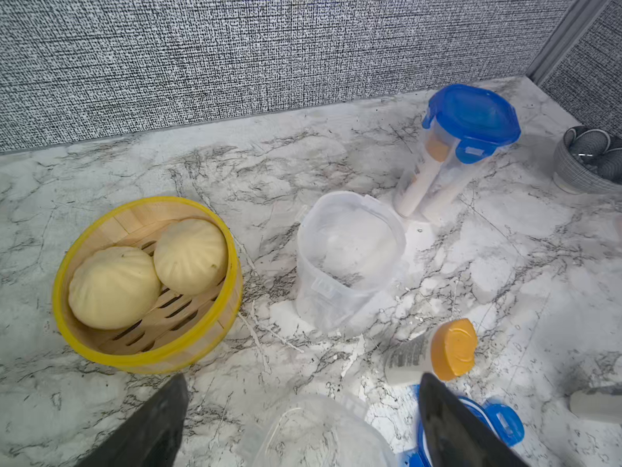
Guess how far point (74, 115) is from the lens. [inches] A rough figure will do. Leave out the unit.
15

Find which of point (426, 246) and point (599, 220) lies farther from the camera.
point (599, 220)

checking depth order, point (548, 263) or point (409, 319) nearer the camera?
point (409, 319)

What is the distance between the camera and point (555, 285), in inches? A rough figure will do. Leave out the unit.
14

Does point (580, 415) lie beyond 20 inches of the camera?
nope

